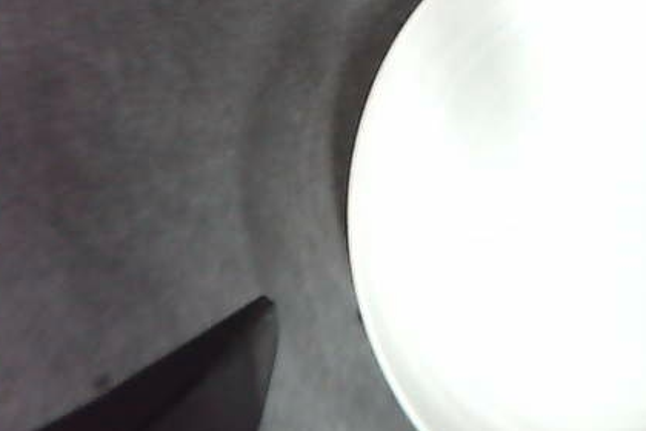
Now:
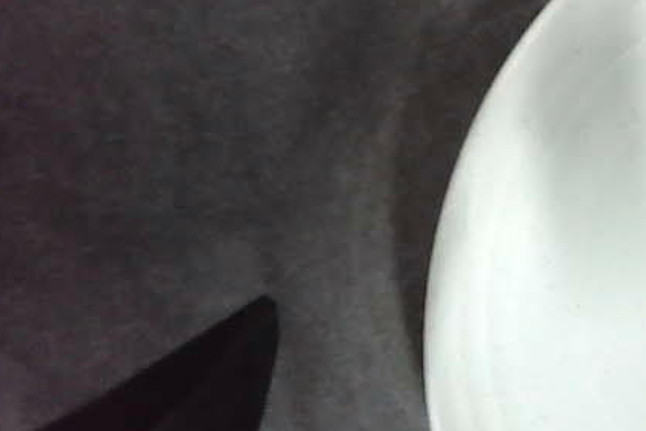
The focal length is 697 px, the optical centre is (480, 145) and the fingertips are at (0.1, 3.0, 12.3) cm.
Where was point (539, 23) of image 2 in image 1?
[424, 7]
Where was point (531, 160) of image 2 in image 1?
[427, 105]
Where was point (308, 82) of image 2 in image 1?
[272, 49]
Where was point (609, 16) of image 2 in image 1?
[478, 8]
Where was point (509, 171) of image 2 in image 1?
[411, 109]
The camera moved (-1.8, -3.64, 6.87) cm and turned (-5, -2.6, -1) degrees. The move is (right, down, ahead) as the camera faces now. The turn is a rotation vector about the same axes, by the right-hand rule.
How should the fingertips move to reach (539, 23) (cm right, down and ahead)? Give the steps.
Match in image 1: (424, 7)
Lens distortion: small
Corrected for the turn = (424, 7) rotated by (5, 2.6, 1) degrees = (458, -58)
Parallax in x = 458 − 539 = -81 px
Pixels from centre = 458 − 480 = -22 px
Depth = (focal length × move right − pixels from centre × move ahead) / parallax = (697 × (-1.8) − (-22) × 6.87) / (-81) = (-1254.6 − (-151.14)) / (-81) = -1103.46 / (-81) = 13.6 cm
Right of the camera = (x − centre x) × depth / focal length = (539 − 480) × 13.6 / 697 = 1.2 cm
Down from the camera = (y − centre y) × depth / focal length = (23 − 145) × 13.6 / 697 = -2.4 cm
Offset = (right, down, depth) − fingertips = (1.2, -2.4, 13.6) − (0.1, 3.0, 12.3) = (1.1, -5.4, 1.3) cm
Between the fingers? no
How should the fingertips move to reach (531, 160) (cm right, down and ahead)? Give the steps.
Match in image 1: (427, 105)
Lens distortion: small
Corrected for the turn = (427, 105) rotated by (5, 2.6, 1) degrees = (460, 43)
Parallax in y = 43 − 160 = -117 px
Pixels from centre = 43 − 145 = -102 px
Depth = (focal length × move down − pixels from centre × move ahead) / parallax = (697 × (-3.64) − (-102) × 6.87) / (-117) = (-2537.08 − (-700.74)) / (-117) = -1836.34 / (-117) = 15.7 cm
Right of the camera = (x − centre x) × depth / focal length = (531 − 480) × 15.7 / 697 = 1.1 cm
Down from the camera = (y − centre y) × depth / focal length = (160 − 145) × 15.7 / 697 = 0.3 cm
Offset = (right, down, depth) − fingertips = (1.1, 0.3, 15.7) − (0.1, 3.0, 12.3) = (1.0, -2.7, 3.4) cm
Between the fingers? no
